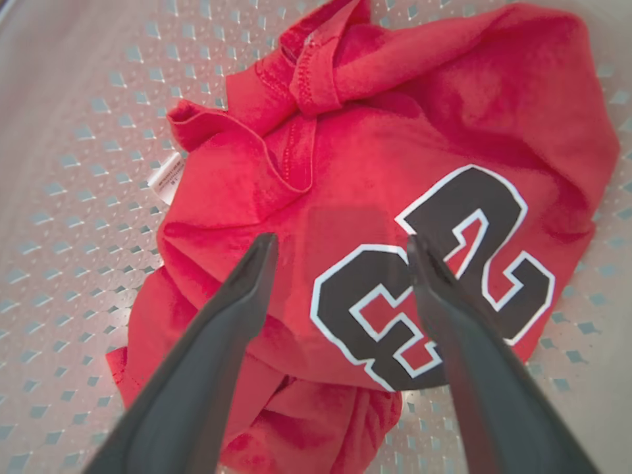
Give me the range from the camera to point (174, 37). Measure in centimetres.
14.0 centimetres
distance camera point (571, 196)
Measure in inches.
5.0 inches
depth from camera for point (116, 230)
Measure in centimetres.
16.6 centimetres
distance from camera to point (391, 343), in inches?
5.3 inches
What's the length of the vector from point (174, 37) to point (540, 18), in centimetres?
15.4 centimetres
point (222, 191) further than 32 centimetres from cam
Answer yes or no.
no
